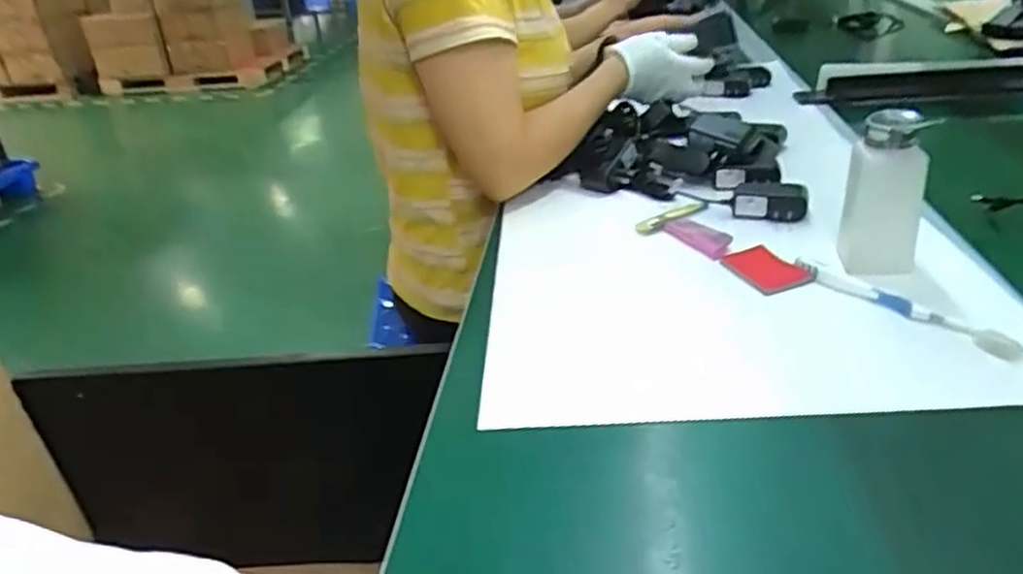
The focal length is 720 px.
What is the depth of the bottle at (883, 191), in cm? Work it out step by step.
Edge pixels: (896, 109), (872, 275)
Real size ≈ 14.2 cm
Apparent size = √((896 - 872)² + (275 - 109)²) = 168 px
Distance from the camera = focal length × real size / apparent size = 720 × 14.2 / 168 = 60.9 cm
